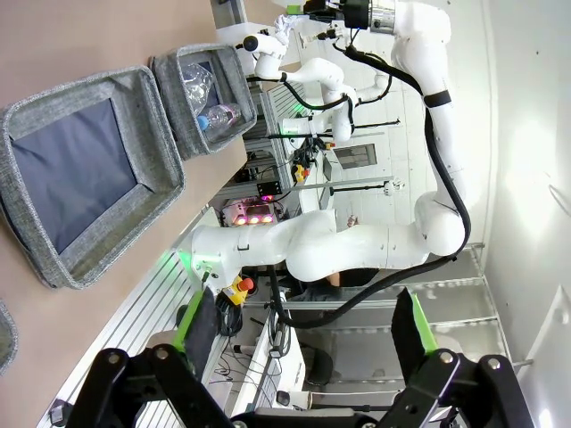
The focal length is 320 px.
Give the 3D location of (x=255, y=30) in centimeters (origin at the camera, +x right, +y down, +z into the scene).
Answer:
(-18.6, -103.6, 157.5)

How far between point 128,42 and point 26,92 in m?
0.246

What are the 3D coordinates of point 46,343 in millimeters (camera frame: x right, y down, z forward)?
(-309, 159, 308)

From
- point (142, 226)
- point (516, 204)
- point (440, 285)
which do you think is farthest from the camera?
point (440, 285)

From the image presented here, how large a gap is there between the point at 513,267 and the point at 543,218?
792mm

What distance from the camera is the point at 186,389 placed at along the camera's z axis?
81mm

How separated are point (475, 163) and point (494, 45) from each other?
1330 mm

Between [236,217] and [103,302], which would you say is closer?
[103,302]

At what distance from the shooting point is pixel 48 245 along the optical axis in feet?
0.877

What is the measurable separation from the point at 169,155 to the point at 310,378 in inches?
104.99

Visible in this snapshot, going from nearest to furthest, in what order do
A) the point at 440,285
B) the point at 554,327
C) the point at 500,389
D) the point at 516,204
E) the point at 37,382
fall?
the point at 500,389 < the point at 37,382 < the point at 554,327 < the point at 516,204 < the point at 440,285

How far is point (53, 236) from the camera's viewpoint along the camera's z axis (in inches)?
13.35

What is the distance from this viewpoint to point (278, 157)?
186.1 cm

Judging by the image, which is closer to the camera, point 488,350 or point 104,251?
point 104,251

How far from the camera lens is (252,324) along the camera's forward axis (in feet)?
3.829

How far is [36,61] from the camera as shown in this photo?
0.298m

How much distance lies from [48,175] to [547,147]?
109.72 inches

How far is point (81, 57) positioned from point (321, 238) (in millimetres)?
639

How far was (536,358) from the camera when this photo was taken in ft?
6.373

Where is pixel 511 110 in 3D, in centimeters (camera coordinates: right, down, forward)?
(206.5, -101.1, 239.9)

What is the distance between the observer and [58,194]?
1.149 ft

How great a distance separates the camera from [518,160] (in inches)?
95.37

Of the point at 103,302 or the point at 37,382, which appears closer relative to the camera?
the point at 37,382
